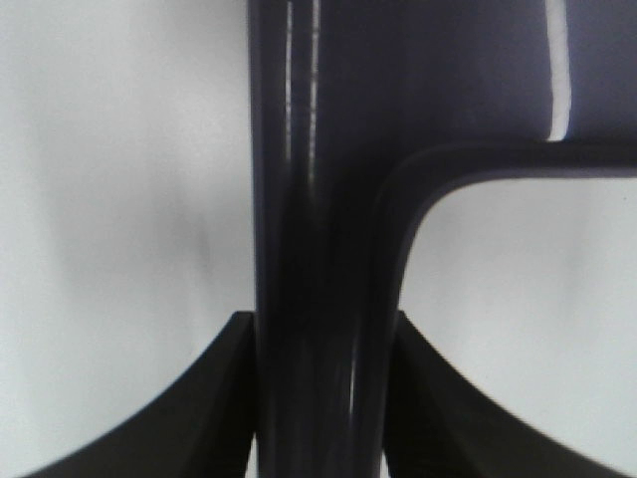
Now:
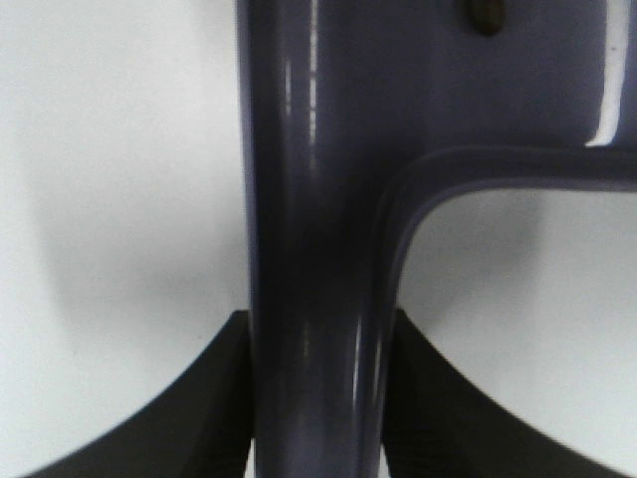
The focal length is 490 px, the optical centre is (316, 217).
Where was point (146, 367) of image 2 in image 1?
hidden
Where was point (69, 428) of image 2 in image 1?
hidden
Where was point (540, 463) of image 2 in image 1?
on the gripper
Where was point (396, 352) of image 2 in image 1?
on the gripper
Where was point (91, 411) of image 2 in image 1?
hidden
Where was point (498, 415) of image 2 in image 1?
on the gripper
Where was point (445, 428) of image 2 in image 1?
on the gripper
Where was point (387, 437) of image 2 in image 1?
on the gripper
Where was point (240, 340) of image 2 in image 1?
on the gripper
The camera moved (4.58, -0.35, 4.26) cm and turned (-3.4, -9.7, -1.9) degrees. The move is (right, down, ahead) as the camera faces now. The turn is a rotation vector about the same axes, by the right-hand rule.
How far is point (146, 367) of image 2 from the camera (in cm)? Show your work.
Same point in image 1: hidden, so can't triangulate
Depth ≈ 13.4 cm
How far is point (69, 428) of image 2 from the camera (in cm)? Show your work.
Same point in image 1: hidden, so can't triangulate
Depth ≈ 14.5 cm
